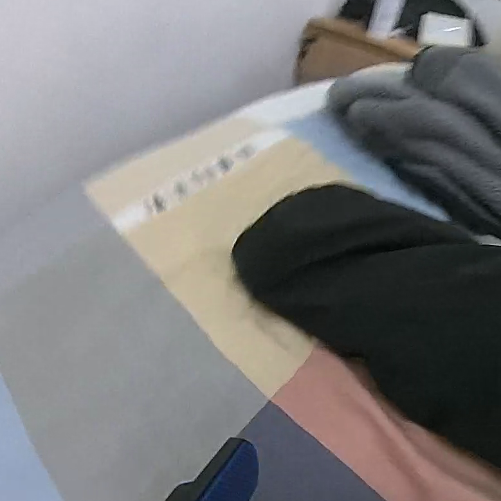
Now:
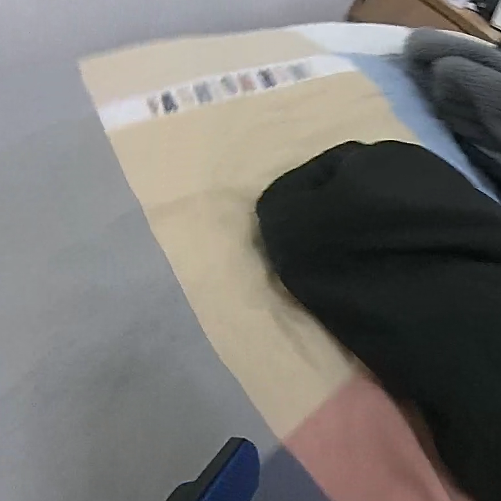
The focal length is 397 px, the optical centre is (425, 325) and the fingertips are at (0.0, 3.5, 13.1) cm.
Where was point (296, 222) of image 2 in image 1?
[260, 259]
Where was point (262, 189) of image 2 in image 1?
[232, 244]
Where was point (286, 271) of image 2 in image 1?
[258, 292]
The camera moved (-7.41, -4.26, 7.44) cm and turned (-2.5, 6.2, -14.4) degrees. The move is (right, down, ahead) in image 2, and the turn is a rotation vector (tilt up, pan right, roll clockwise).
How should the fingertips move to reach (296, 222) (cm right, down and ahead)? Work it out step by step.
In image 1: (260, 259)
Lens distortion: too large to triangulate
Estimated depth ≈ 18.3 cm
Right of the camera ≈ -6.3 cm
Down from the camera ≈ -5.1 cm
Offset = (right, down, depth) - fingertips = (-6.3, -5.1, 18.3) - (0.0, 3.5, 13.1) = (-6.3, -8.6, 5.2) cm
Between the fingers? no
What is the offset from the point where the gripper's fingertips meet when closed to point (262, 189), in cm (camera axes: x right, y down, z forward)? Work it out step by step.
In image 1: (232, 244)
Lens distortion: too large to triangulate
Estimated depth ≈ 20.9 cm
Right of the camera ≈ -9.6 cm
Down from the camera ≈ -8.0 cm
Offset = (right, down, depth) - fingertips = (-9.6, -8.0, 20.9) - (0.0, 3.5, 13.1) = (-9.6, -11.5, 7.8) cm
Between the fingers? no
